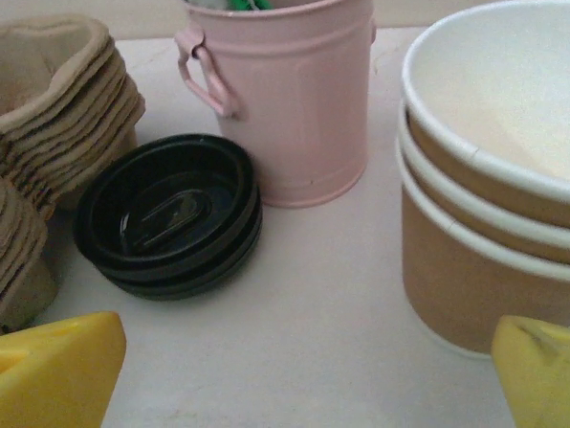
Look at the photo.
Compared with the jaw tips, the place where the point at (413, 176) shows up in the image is higher.
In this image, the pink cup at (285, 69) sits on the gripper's left.
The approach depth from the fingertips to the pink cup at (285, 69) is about 3.9 in.
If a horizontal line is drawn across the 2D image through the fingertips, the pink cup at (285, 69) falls above it.
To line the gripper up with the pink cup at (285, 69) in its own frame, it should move 0.4 in to the left and 1.9 in up.
